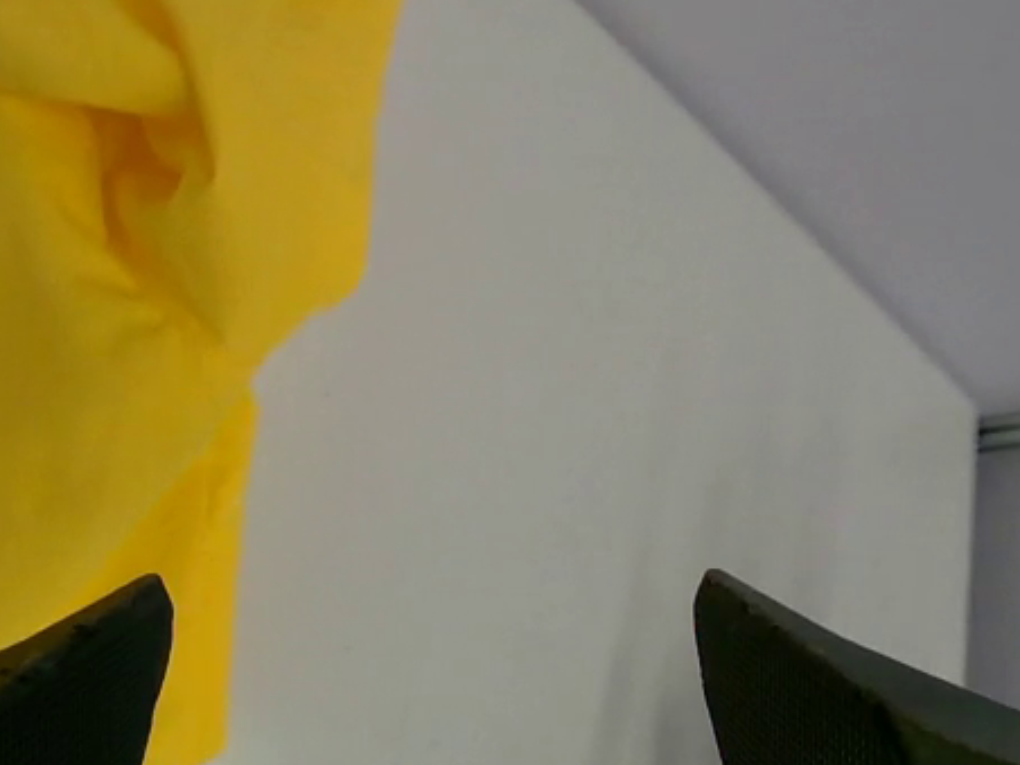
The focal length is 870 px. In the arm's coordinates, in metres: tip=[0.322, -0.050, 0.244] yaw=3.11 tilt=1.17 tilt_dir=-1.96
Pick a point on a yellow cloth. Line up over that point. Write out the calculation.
Yellow cloth: at (37, 183)
Spot straight below the gripper: (44, 612)
Error right in the image ≈ -0.030 m
Error up in the image ≈ 0.131 m
Image right, in the arm's axes = (cos(yaw), sin(yaw)) = (cos(3.11), sin(3.11)) = (-1.000, 0.032)
Image up, in the arm's axes = (-sin(yaw), cos(yaw)) = (-0.032, -1.000)
Move = error right · image right + error up · image up = -0.030 · (-1.000, 0.032) + 0.131 · (-0.032, -1.000) = (0.026, -0.132) m
Target = tip + move = (0.322, -0.050) + (0.026, -0.132) = (0.348, -0.182) m
Distance to move = √(0.026² + (-0.132)²) = 0.135 m
Lined up to begin with (within 0.02 m)? 0.135 ≥ 0.02, so no
